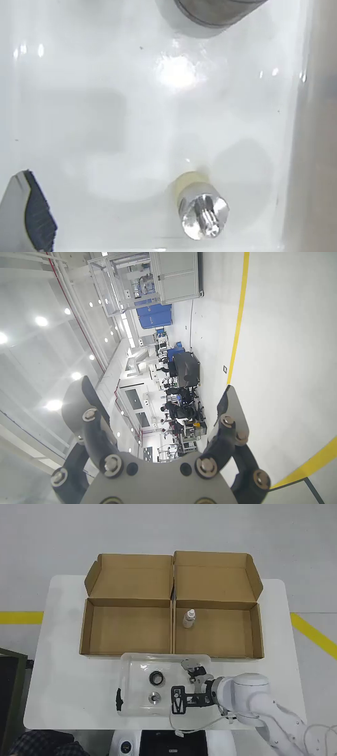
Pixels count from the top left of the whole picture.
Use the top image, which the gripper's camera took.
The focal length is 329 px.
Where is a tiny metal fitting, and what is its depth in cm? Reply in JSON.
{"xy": [201, 212], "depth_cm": 16.5}
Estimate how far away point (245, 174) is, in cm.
21.5
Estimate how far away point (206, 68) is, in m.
0.20
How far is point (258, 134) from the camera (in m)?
0.21
